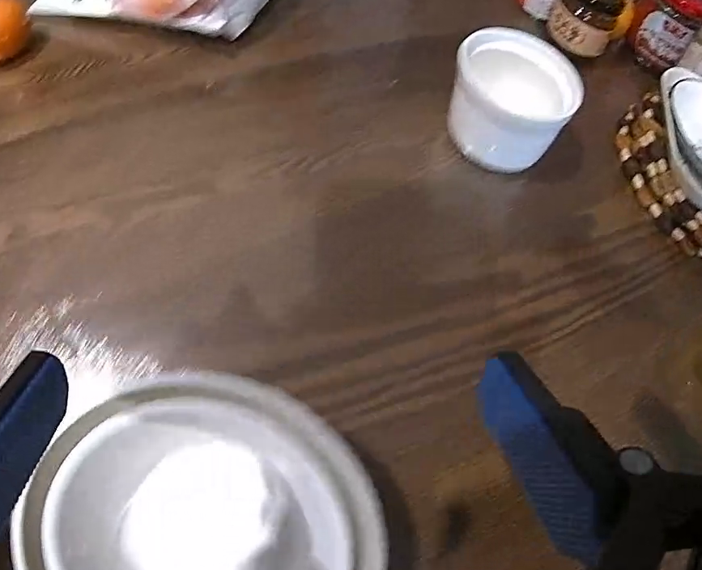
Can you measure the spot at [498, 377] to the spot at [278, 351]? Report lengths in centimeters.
16.2

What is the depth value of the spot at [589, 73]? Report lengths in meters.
0.390

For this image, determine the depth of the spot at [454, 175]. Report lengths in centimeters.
31.8

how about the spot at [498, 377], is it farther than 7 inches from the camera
no

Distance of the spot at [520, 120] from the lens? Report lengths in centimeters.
26.7

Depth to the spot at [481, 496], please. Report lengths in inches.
9.2

